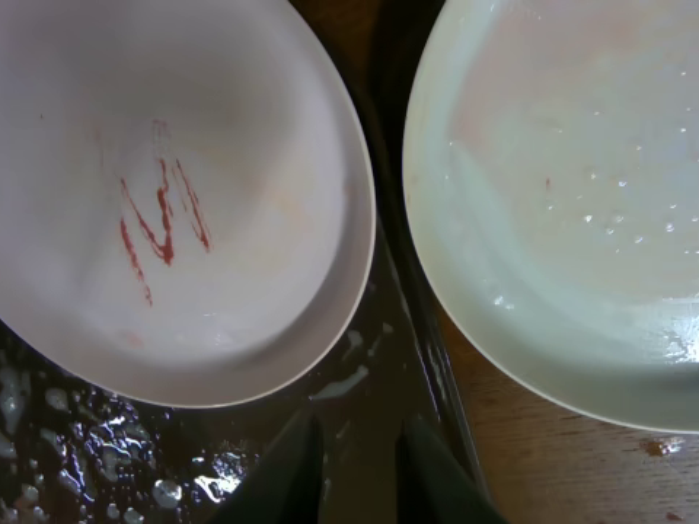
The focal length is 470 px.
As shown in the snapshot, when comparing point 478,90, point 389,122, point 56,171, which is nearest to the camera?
point 478,90

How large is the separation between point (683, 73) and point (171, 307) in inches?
8.57

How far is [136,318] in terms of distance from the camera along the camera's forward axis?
22.1 centimetres

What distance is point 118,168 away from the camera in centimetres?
19.7

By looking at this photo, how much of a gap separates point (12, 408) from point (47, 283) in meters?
0.104

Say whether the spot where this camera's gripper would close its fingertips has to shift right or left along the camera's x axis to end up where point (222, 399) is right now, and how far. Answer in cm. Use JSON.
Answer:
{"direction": "left", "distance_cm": 5.8}

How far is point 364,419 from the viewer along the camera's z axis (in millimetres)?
214

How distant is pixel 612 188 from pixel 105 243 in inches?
8.21

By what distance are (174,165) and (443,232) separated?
11.1 centimetres

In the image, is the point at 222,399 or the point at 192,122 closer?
the point at 192,122

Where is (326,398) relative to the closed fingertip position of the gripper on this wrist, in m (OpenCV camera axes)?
(-0.011, 0.028, 0.121)

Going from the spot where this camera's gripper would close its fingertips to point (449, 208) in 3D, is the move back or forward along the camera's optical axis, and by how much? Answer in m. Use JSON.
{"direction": "forward", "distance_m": 0.070}

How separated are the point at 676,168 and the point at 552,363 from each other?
80 millimetres

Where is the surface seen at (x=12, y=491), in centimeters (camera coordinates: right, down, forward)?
(-20.6, 14.0, 29.0)

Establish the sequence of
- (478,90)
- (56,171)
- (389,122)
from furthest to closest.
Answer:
(56,171) > (389,122) > (478,90)

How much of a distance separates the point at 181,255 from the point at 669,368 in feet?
0.660

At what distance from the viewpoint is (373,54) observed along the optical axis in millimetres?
172

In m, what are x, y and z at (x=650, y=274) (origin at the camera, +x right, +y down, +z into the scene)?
(0.109, 0.004, 0.168)

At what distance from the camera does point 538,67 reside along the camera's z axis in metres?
0.156

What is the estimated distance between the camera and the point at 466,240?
17.0 centimetres

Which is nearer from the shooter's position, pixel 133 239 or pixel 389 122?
pixel 389 122

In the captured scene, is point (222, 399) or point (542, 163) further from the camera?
point (222, 399)

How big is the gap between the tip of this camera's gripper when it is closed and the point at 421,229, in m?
0.084

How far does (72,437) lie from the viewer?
0.263 m

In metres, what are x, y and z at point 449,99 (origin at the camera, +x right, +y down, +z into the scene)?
(0.033, -0.053, 0.153)

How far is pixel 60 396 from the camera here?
257 mm

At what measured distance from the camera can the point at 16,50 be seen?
0.184 metres
